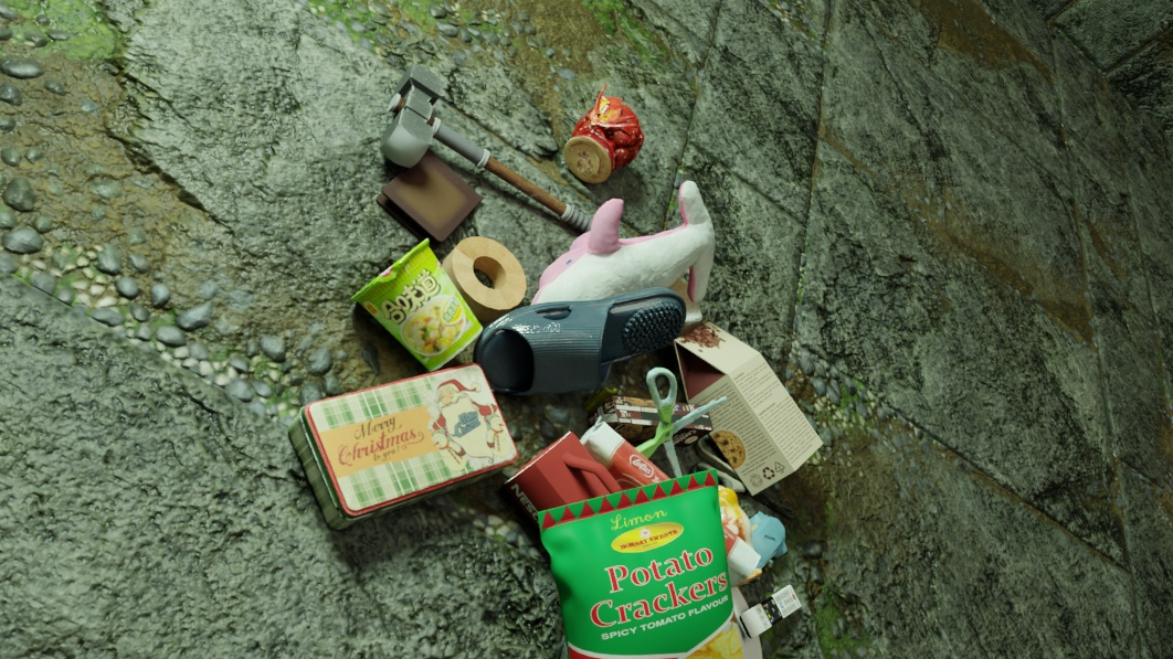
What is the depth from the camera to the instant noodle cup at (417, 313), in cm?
102.3
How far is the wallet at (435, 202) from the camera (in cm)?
115.0
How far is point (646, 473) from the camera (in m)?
1.046
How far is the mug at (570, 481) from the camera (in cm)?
100.8
